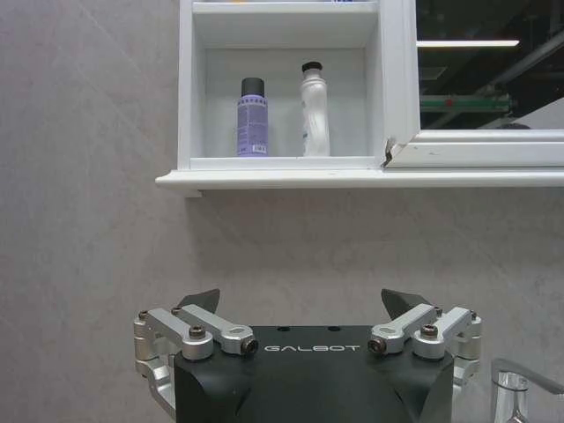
1. Is there a purple bottle in view?
yes
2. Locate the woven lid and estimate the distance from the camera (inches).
This photo doesn't show any woven lid.
3. What's the depth to the spot at x=500, y=216 in inches? A rough figure will do.
22 inches
4. What is the distance between the camera and the white bottle in inches? A rough figure will do.
20 inches
